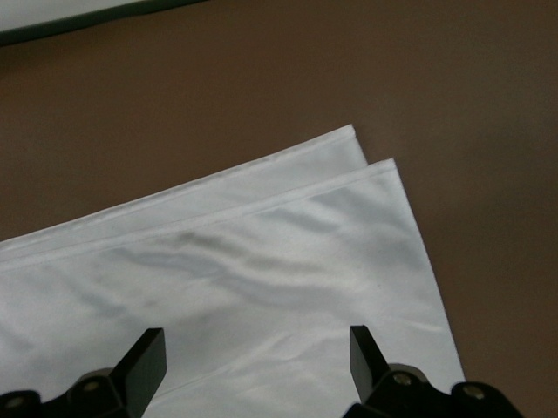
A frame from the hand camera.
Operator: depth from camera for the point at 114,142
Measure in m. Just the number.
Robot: 0.295
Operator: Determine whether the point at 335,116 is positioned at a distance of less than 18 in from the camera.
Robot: Yes
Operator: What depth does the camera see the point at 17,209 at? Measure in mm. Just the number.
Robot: 290
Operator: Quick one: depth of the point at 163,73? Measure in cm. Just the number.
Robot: 29.9
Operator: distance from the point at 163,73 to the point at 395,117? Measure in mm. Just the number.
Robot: 213
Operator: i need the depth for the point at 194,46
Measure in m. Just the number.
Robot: 0.300
